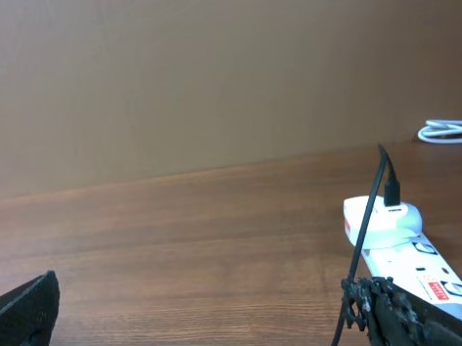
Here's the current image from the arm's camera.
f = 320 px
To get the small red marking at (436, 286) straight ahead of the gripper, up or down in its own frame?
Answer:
down
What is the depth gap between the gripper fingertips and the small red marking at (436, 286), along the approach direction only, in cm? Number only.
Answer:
13
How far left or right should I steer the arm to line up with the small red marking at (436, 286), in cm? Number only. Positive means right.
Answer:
19
